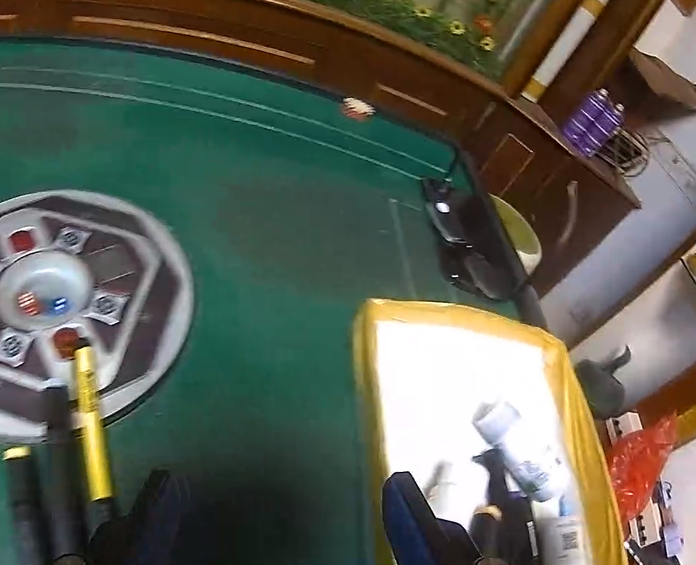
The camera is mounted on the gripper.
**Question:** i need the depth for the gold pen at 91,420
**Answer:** 18.3 centimetres

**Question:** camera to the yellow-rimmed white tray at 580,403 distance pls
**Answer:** 30.7 centimetres

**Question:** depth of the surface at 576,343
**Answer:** 123.0 centimetres

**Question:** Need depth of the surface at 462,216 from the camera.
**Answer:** 45.9 centimetres

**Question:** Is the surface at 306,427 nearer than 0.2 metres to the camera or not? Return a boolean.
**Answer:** false

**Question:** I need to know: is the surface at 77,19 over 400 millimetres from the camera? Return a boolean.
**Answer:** true

